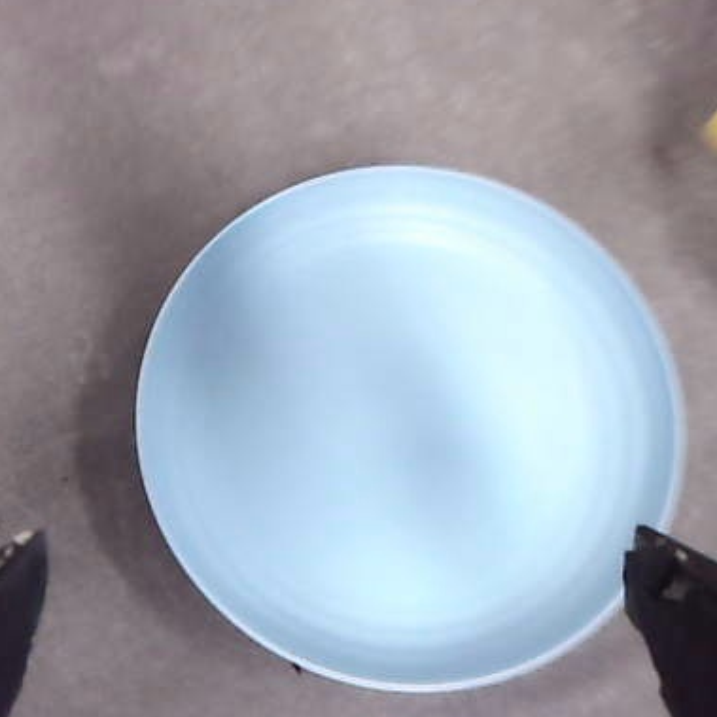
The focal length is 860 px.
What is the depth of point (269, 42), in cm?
40.1
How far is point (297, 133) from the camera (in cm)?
38.6
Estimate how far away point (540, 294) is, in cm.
35.5
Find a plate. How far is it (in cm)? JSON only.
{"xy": [411, 407], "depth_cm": 33.9}
